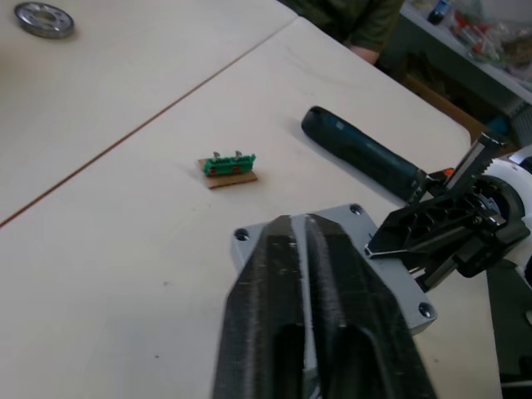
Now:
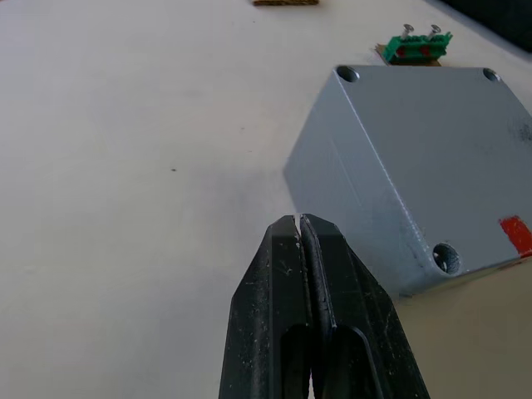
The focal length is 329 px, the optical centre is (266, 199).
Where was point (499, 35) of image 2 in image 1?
[384, 188]
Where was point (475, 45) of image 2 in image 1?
[367, 200]
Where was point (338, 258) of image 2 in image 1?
on the gripper
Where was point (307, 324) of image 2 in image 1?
on the gripper
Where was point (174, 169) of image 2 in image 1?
[157, 354]
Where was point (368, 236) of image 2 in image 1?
out of view
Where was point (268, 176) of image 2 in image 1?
hidden
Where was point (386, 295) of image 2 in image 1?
on the gripper
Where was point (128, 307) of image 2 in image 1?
out of view
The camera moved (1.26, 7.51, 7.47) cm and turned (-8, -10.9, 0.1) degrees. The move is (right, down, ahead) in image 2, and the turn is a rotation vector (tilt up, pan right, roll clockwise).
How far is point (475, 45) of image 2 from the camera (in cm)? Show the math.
Same point in image 1: (367, 200)
Lens distortion: small
Corrected for the turn = (367, 200) rotated by (8, 10.9, -0.1) degrees = (442, 152)
Shift in y = 152 - 45 = 107 px
Pixels from centre = 152 - 199 = -47 px
Depth = (focal length * move down - pixels from centre * move ahead) / shift = (329 * 7.51 - (-47) * 7.47) / 107 = (2470.79 - (-351.09)) / 107 = 2821.88 / 107 = 26.4 cm
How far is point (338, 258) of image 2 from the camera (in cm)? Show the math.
Same point in image 1: it moves with the camera, so can't triangulate
Depth ~ 7.3 cm
